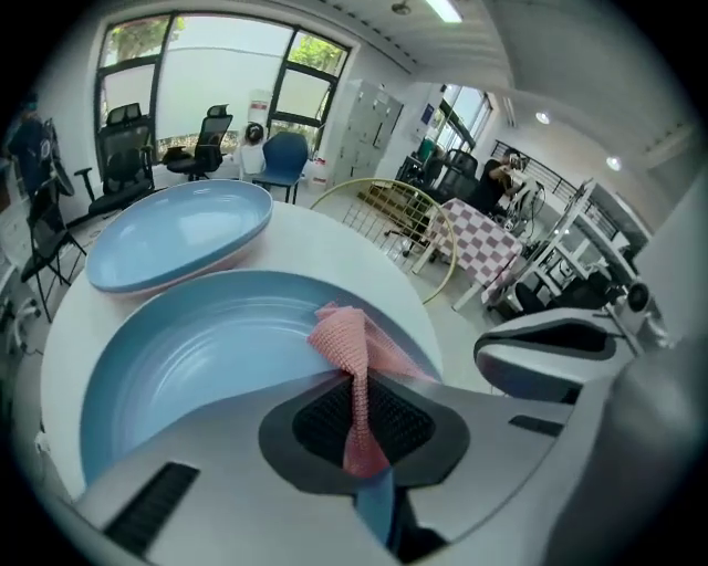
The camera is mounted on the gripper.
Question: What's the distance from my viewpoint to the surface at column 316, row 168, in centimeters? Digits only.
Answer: 211.4

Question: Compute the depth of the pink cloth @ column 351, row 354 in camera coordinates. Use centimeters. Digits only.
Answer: 9.1

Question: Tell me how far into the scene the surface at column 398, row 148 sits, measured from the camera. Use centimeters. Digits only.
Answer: 247.0

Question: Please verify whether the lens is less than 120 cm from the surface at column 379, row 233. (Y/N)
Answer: N

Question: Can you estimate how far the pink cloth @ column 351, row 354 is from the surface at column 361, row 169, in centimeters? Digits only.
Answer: 307.5

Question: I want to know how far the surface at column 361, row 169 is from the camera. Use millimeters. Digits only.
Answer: 2451

